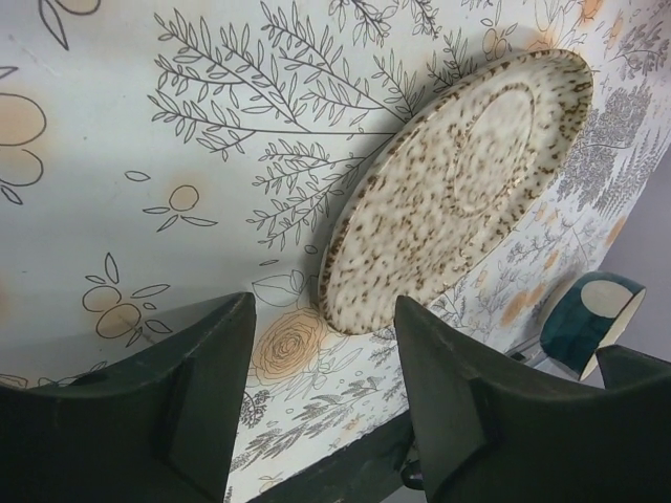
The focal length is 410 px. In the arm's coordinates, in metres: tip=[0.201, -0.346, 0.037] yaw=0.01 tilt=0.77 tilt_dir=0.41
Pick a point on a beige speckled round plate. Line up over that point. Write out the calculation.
Beige speckled round plate: pixel (448, 189)
Going straight down, the gripper lands at: (291, 280)
Error right in the picture ≈ 0.088 m
Error up in the picture ≈ 0.014 m
Picture right, in the arm's axes = (cos(yaw), sin(yaw)) = (cos(0.01), sin(0.01)) = (1.000, 0.010)
Picture up, in the arm's axes = (-sin(yaw), cos(yaw)) = (-0.010, 1.000)
Move = error right × picture right + error up × picture up = 0.088 × (1.000, 0.010) + 0.014 × (-0.010, 1.000) = (0.088, 0.015) m
Target = tip + move = (0.201, -0.346) + (0.088, 0.015) = (0.289, -0.331) m
Length of the move = √(0.088² + 0.015²) = 0.089 m
Lined up to begin with (within 0.02 m)? 0.089 ≥ 0.02, so no
